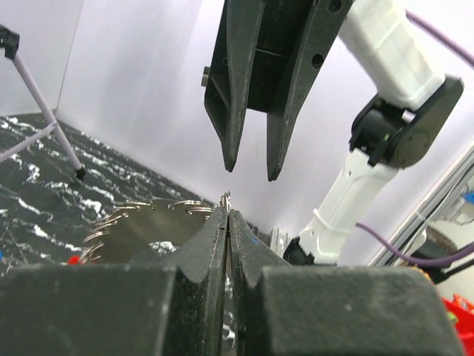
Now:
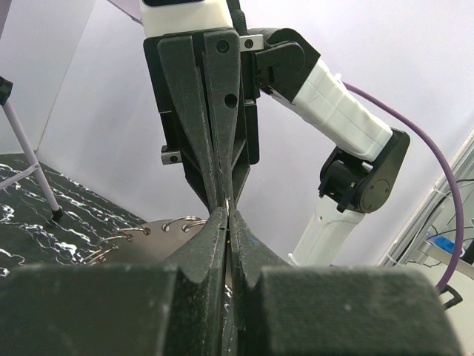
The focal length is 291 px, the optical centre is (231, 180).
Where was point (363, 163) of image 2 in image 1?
[403, 114]
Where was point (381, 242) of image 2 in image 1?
[410, 199]
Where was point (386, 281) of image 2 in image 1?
on the gripper
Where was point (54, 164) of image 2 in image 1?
[74, 122]
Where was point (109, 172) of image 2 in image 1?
[129, 129]
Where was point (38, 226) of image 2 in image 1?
[63, 184]
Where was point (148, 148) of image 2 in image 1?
[168, 104]
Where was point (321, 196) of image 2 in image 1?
[351, 150]
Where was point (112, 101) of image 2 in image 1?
[127, 54]
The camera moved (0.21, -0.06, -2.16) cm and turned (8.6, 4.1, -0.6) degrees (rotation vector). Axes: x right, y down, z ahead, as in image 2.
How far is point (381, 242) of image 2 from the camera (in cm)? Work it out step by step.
In image 1: (410, 199)
Lens distortion: small
Corrected for the turn = (410, 199) rotated by (-8.6, -4.1, 0.6) degrees = (385, 244)
Parallax in x = 385 − 381 = 4 px, too small to triangulate
Depth by eye ≈ 78.9 cm
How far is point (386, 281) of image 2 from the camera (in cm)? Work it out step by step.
In image 1: it moves with the camera, so can't triangulate
Depth by eye ≈ 3.3 cm
